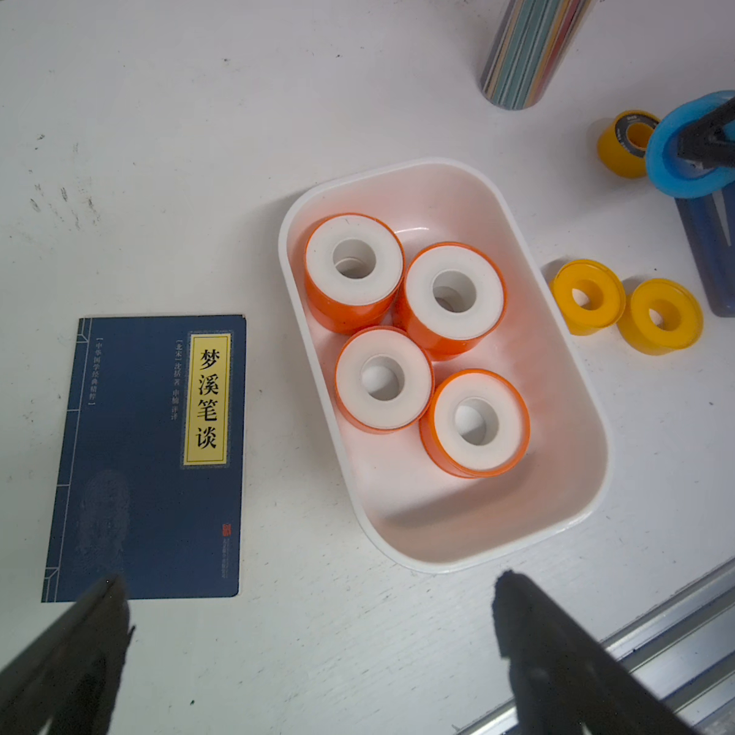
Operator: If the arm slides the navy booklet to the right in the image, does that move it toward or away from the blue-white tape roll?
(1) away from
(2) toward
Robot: (2) toward
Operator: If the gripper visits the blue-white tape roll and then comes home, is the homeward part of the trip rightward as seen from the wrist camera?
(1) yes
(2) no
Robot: (2) no
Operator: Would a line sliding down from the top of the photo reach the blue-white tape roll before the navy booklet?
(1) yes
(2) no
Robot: (1) yes
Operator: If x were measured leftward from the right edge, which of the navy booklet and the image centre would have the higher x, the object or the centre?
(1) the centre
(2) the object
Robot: (2) the object
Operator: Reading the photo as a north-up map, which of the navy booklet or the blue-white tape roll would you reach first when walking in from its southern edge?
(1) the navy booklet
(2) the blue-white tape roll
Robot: (1) the navy booklet
